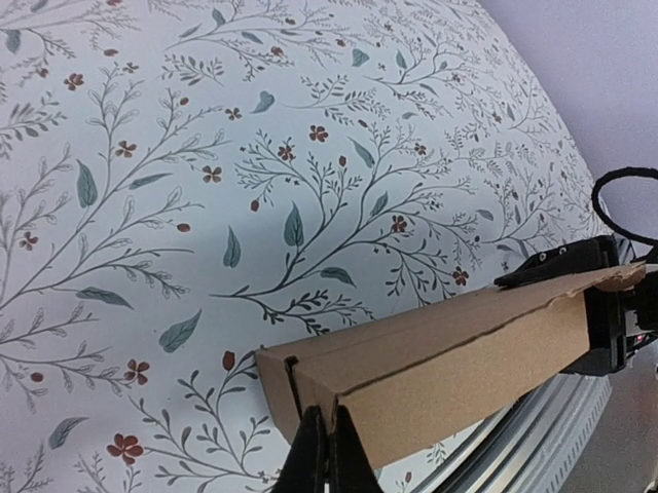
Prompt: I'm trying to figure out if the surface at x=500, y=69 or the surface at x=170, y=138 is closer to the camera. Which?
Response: the surface at x=170, y=138

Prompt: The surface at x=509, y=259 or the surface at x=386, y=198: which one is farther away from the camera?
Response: the surface at x=509, y=259

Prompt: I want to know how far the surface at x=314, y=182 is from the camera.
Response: 25.3 centimetres

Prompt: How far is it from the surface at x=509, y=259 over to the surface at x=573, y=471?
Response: 28.3 centimetres

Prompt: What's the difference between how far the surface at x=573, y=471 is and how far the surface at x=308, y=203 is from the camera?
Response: 3.7 centimetres

